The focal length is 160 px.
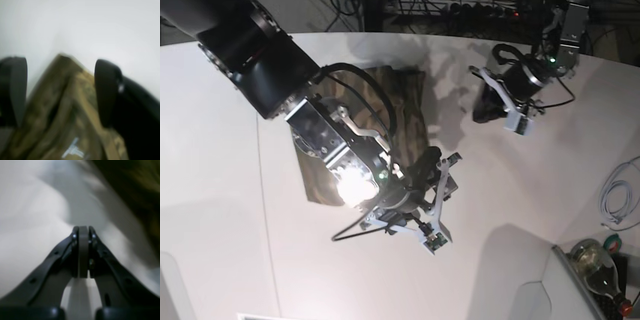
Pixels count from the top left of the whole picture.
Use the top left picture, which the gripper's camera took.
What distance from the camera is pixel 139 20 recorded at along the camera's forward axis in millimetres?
227

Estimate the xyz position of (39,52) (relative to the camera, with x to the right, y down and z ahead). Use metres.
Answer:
(-0.053, -0.036, 0.206)

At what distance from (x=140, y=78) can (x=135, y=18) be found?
0.081 m

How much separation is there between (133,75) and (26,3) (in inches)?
6.68

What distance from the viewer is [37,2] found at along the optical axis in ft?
0.656

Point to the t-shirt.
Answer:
(61, 117)

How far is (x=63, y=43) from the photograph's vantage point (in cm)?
21.1

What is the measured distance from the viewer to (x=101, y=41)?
221mm

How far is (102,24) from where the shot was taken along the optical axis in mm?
219

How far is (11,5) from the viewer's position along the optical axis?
194 mm

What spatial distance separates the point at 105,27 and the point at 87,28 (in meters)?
0.024

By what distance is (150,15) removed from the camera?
0.751 ft

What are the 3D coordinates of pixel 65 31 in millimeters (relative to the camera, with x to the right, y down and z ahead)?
(-20, -62, 210)

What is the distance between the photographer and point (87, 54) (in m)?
0.218

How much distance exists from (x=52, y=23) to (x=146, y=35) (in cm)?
12.6
